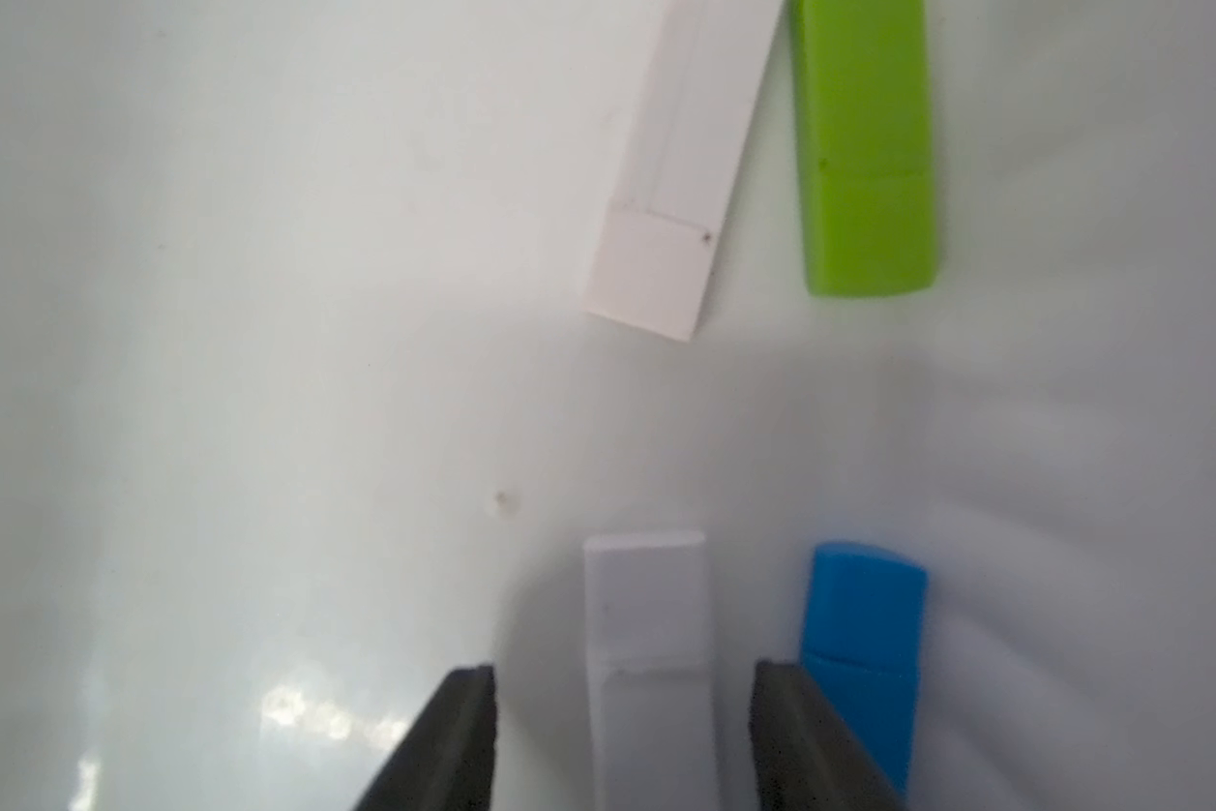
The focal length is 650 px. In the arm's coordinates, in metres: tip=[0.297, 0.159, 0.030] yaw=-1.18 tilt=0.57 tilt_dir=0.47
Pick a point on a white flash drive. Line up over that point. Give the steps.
White flash drive: at (645, 616)
Going straight down, the gripper lands at: (604, 691)
Error right in the picture ~ 0.006 m
Error up in the picture ~ 0.010 m
Picture right, in the arm's axes = (cos(yaw), sin(yaw)) = (cos(-1.18), sin(-1.18)) = (0.381, -0.925)
Picture up, in the arm's axes = (-sin(yaw), cos(yaw)) = (0.925, 0.381)
Move = error right * picture right + error up * picture up = 0.006 * (0.381, -0.925) + 0.010 * (0.925, 0.381) = (0.012, -0.002) m
Goal = tip + move = (0.297, 0.159) + (0.012, -0.002) = (0.309, 0.157) m
Length of the move = sqrt(0.012**2 + (-0.002)**2) = 0.012 m
Already lined up (within 0.02 m)? 0.012 < 0.02, so yes
